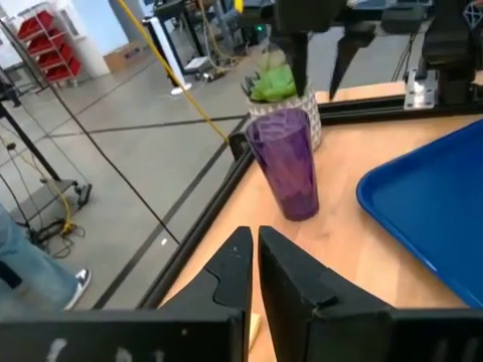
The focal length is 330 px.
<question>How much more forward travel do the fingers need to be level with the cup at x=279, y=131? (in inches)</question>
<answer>15.1</answer>
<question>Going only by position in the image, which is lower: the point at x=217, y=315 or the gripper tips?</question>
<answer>the point at x=217, y=315</answer>
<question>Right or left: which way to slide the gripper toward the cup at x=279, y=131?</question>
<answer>right</answer>
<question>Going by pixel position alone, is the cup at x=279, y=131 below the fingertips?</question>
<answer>no</answer>
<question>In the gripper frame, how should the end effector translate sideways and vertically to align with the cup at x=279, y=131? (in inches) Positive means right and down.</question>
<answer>[2.3, 1.3]</answer>
